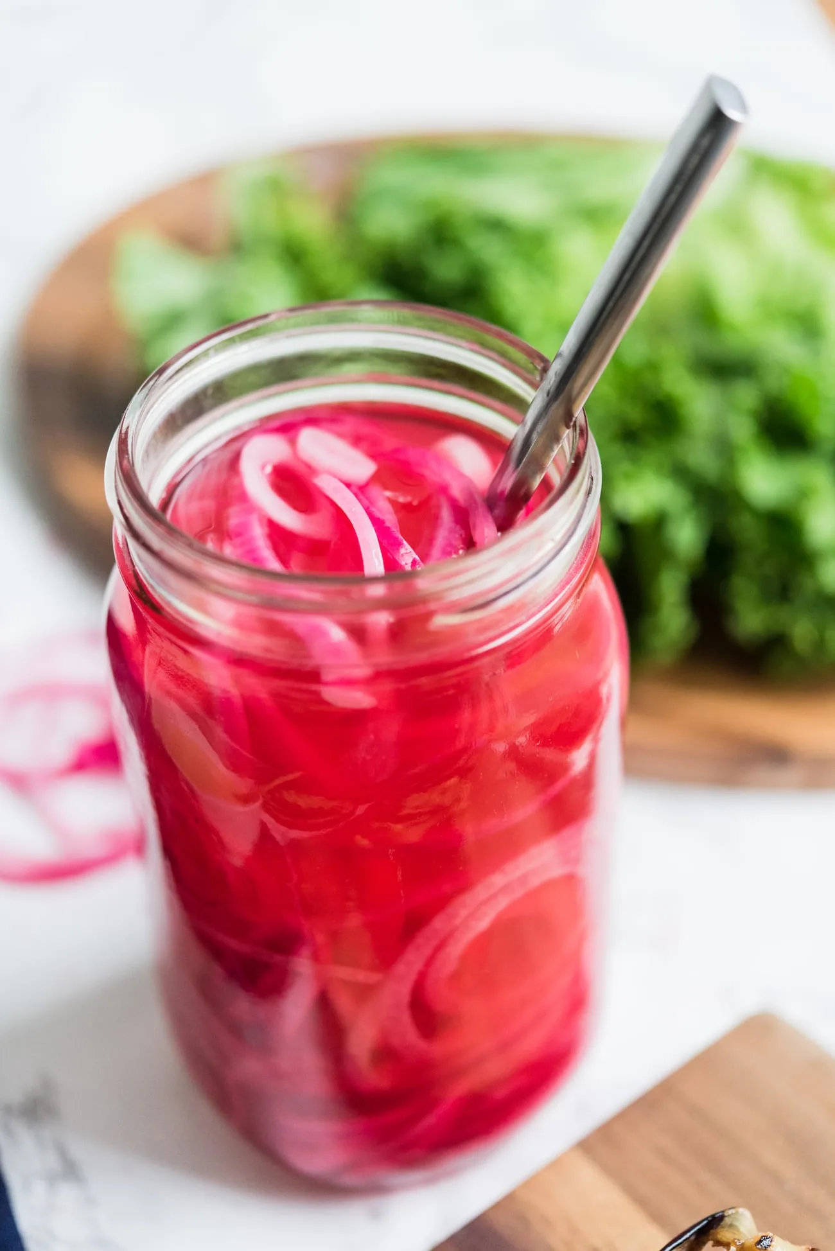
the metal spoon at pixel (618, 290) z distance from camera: 0.322 m
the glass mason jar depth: 0.342 m
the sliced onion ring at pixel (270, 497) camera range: 0.361 m
